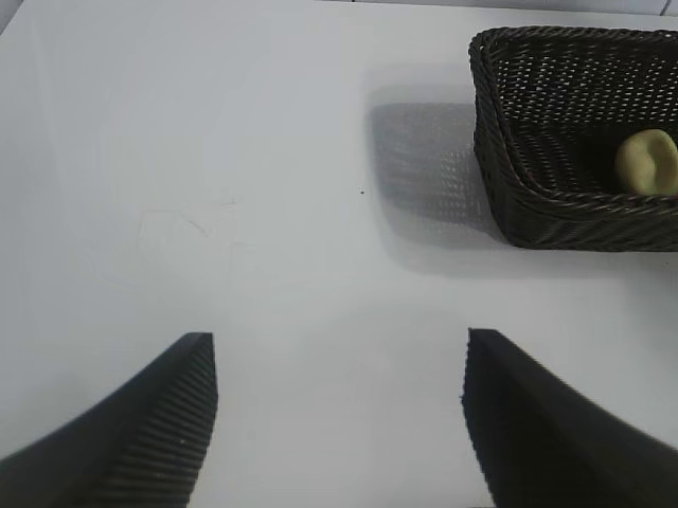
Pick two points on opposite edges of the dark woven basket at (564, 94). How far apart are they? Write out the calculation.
Physical span ≈ 18.7 cm
Edge pixels: (573, 28), (573, 248)
Apparent span = 248 − 28 = 220 px
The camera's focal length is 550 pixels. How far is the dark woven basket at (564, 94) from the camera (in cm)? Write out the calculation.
Depth = focal length × physical span ÷ apparent span = 550 × 18.7 ÷ 220 = 46.8 cm
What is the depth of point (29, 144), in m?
0.48
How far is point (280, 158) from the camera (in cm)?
49.2
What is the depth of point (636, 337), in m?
0.40
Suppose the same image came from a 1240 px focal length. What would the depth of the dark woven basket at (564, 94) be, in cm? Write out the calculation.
Depth = focal length × physical span ÷ apparent span = 1240 × 18.7 ÷ 220 = 105.4 cm
